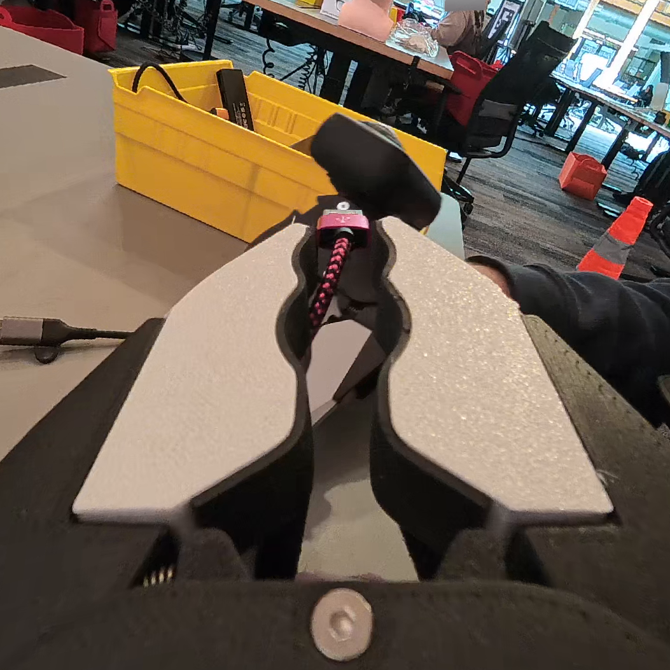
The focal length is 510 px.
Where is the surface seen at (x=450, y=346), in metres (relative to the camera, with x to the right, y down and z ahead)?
(0.020, 0.001, 0.087)

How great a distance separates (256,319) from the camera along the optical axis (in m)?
0.094

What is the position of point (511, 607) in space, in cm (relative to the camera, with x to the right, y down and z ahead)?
(1.7, 2.6, 5.4)

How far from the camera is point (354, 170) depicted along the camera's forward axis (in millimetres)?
204

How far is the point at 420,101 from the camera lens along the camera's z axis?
2341mm

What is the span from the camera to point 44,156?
466mm

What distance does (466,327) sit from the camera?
0.299ft

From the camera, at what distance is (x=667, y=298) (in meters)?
0.396

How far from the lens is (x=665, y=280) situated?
41.7cm

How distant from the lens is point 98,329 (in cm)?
32.4

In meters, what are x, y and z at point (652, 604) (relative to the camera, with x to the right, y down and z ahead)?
(0.033, 0.027, 0.058)

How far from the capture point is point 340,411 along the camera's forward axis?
336 mm
